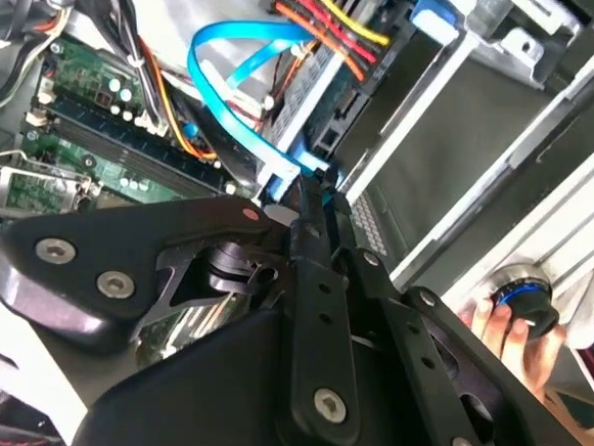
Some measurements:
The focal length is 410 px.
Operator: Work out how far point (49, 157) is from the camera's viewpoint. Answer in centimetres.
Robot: About 30.9 cm.
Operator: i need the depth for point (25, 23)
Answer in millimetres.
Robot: About 211 mm.
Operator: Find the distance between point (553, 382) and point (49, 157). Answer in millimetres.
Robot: About 2337 mm.
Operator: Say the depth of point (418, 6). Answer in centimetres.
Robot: About 14.8 cm.
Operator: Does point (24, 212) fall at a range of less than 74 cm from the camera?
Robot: Yes.
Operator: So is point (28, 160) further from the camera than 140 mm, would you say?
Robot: Yes.
